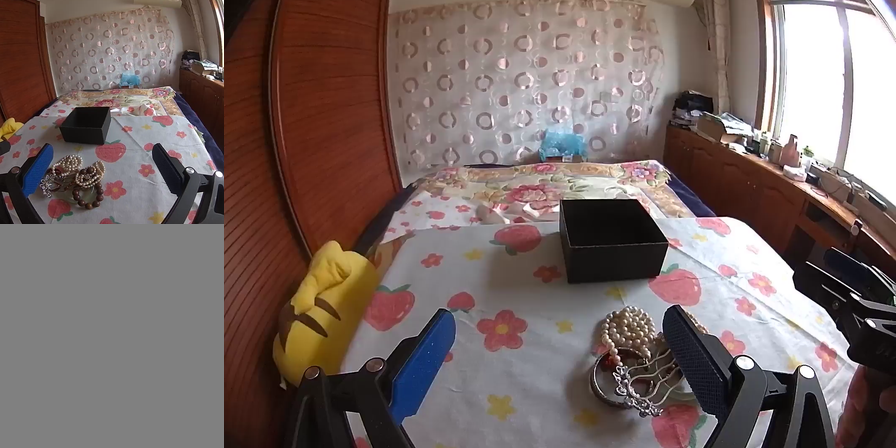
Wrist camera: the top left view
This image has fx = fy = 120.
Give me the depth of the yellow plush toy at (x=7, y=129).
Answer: Around 505 millimeters.
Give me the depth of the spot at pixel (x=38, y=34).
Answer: Around 995 millimeters.
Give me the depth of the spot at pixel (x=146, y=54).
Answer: Around 1888 millimeters.
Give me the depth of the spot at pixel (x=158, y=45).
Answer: Around 1758 millimeters.
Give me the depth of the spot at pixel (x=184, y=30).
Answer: Around 1557 millimeters.
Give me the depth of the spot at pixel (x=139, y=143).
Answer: Around 317 millimeters.
